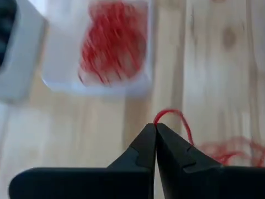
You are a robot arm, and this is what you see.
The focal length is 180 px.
The camera is separated from the spot at 79,54 by 32.6 cm.
Going straight from the spot at 47,178 to the spot at 127,63 covers 25.9 cm.
Relative to the camera, the spot at 83,85 sits at a depth of 30.9 cm.
The estimated depth of the spot at 110,59 from the camera is 28.8 cm.
Looking at the spot at 47,178 and the spot at 127,63, the camera sits closer to the spot at 47,178.
From where the picture was taken, the spot at 127,42 is about 27.7 cm away.
The distance of the spot at 83,85 from the spot at 79,54 is about 6.0 cm.
